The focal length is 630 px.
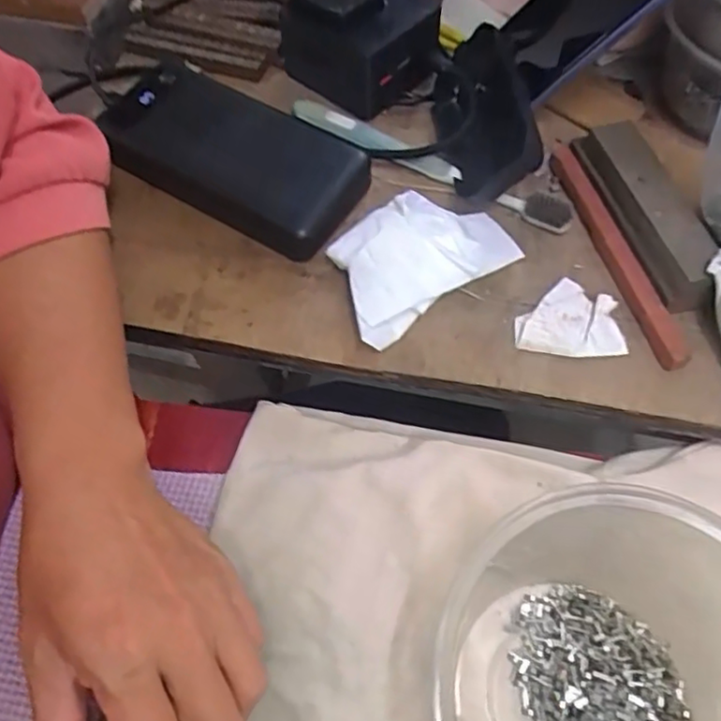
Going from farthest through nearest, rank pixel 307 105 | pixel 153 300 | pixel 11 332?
pixel 307 105
pixel 153 300
pixel 11 332

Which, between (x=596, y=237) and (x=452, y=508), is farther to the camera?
(x=596, y=237)

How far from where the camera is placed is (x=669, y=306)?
1.042 feet

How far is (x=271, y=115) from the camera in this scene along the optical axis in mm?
367

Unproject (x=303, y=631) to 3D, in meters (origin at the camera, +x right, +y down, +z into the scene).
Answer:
(-0.025, 0.120, 0.276)

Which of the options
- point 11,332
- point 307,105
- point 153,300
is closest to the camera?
point 11,332

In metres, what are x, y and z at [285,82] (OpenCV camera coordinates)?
(-0.051, -0.186, 0.420)

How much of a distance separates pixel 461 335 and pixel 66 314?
18.9 cm

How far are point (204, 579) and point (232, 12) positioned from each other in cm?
38.0

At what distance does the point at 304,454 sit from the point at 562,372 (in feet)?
0.447

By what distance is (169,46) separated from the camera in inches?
16.62

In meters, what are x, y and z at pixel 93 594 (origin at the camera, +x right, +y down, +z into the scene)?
(-0.093, 0.082, 0.219)

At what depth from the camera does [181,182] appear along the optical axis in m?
0.354

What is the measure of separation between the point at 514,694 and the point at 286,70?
38.3cm

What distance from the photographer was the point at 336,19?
356mm

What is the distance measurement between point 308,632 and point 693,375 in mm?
223

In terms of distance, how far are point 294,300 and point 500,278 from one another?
11.1cm

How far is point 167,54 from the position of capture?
42.1 centimetres

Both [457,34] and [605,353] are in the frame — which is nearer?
[605,353]

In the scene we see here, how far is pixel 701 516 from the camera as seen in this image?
0.774ft

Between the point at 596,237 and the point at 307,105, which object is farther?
the point at 307,105

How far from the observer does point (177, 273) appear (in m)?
0.344

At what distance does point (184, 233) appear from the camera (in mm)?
360
